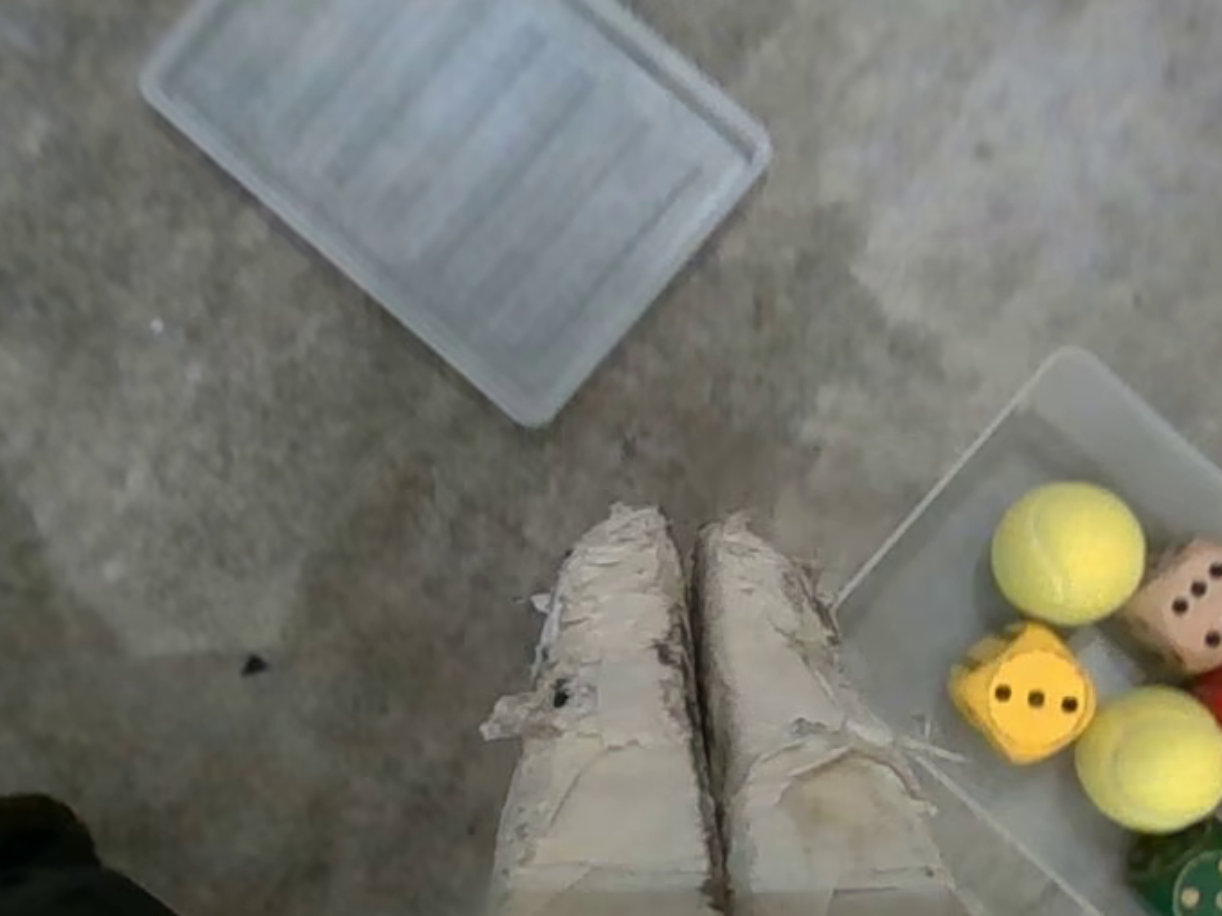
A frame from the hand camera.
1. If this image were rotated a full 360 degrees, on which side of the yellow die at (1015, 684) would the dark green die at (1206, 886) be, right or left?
right
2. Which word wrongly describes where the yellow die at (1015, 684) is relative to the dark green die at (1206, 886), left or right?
right
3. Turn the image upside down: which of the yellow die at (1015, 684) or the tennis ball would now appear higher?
the yellow die
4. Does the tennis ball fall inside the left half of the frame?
no
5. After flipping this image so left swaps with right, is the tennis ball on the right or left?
left
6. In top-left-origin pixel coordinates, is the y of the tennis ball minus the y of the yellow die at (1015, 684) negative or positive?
negative
